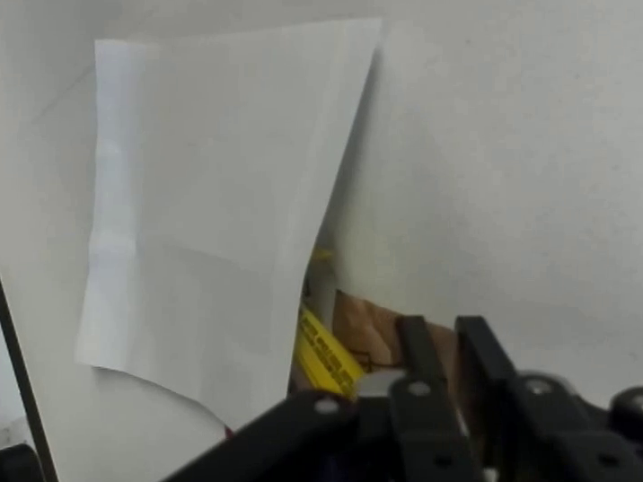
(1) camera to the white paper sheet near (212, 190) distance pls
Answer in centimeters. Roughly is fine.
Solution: Estimated at 22 cm.
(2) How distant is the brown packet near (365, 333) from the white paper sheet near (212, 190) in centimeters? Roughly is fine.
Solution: They're about 8 cm apart.
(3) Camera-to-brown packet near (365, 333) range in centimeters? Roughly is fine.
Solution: Maybe 18 cm.
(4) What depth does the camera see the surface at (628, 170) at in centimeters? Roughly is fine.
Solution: About 16 cm.
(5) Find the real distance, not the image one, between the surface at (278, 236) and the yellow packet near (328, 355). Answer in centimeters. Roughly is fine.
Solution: I'd say 4 cm.
